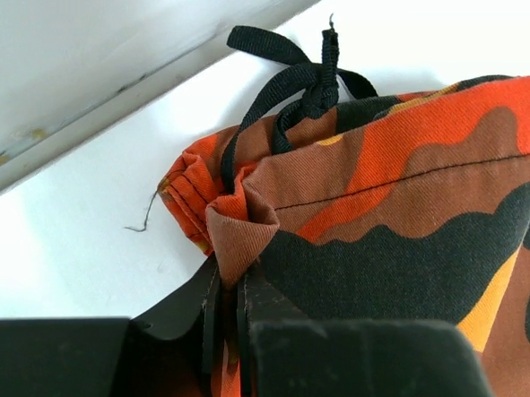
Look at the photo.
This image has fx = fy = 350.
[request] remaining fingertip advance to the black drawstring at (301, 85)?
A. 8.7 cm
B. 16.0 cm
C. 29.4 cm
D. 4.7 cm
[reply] D
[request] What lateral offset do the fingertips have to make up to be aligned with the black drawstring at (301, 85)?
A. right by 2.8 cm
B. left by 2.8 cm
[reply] A
